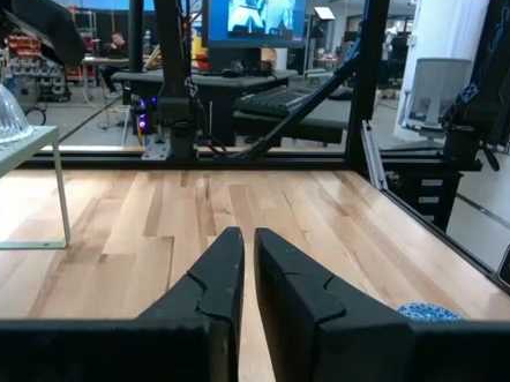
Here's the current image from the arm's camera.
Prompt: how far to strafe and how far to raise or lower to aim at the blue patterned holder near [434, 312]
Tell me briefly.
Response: Move 17.1 cm right and 15.4 cm down.

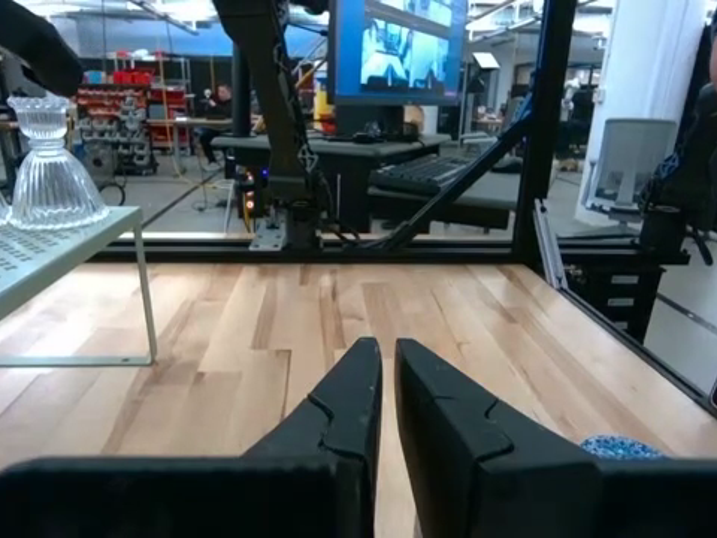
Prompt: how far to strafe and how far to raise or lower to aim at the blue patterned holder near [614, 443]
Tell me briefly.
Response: Move 16.1 cm right and 15.0 cm down.

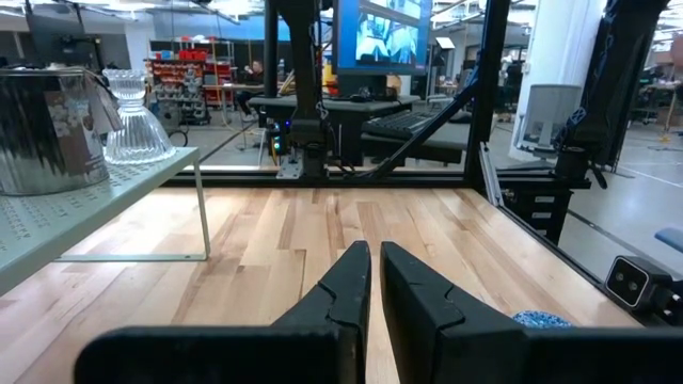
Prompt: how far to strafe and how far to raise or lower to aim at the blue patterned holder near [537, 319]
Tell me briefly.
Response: Move 15.6 cm right and 14.6 cm down.

